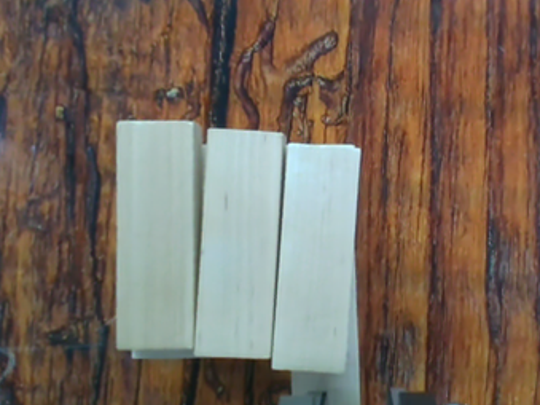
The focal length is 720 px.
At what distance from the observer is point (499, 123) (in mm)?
317

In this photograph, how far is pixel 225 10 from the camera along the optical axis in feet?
1.09

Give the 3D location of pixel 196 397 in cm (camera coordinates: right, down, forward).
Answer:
(-3.2, 8.7, 32.9)

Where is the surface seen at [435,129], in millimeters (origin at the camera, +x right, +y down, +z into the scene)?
(75, -33, 320)

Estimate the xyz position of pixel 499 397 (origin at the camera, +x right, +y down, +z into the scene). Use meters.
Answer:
(0.103, 0.088, 0.313)

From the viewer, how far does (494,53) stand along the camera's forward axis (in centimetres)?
31.8

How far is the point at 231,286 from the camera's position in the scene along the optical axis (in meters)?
0.24

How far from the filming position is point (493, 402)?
0.31 meters

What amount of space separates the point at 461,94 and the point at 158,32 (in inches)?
5.50

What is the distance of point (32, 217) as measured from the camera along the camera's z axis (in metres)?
0.34

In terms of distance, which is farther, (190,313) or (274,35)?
(274,35)

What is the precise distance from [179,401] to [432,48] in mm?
195

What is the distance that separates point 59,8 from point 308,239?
0.18 meters

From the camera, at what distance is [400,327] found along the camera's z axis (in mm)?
320

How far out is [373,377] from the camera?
32.0 cm

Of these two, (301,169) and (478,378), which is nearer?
(301,169)

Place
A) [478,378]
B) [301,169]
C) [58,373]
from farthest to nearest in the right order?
1. [58,373]
2. [478,378]
3. [301,169]

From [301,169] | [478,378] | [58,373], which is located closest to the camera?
[301,169]

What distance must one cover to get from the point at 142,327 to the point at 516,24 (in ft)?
0.69

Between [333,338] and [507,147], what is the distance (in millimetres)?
137

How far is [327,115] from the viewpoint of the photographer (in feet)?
1.07

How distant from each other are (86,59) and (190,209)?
0.427 ft
